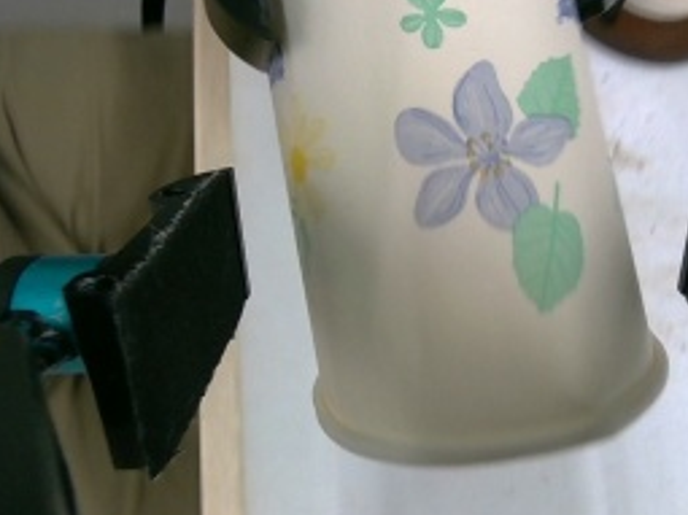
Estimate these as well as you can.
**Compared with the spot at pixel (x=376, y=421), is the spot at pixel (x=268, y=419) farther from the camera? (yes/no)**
Yes.

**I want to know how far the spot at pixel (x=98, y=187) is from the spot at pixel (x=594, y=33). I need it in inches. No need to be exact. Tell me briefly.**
Approximately 11 inches.

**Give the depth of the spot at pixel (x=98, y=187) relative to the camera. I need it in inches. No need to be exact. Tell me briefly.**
Roughly 14 inches from the viewpoint.

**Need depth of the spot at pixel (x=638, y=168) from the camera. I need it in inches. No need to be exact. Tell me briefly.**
The camera is 10 inches from the spot at pixel (x=638, y=168).

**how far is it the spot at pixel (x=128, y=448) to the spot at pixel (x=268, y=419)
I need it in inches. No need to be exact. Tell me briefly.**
About 6 inches apart.

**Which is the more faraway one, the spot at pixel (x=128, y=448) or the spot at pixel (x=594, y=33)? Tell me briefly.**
The spot at pixel (x=594, y=33) is the more distant one.

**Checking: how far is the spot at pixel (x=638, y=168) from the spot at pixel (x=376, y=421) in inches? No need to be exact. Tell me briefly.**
Approximately 9 inches.

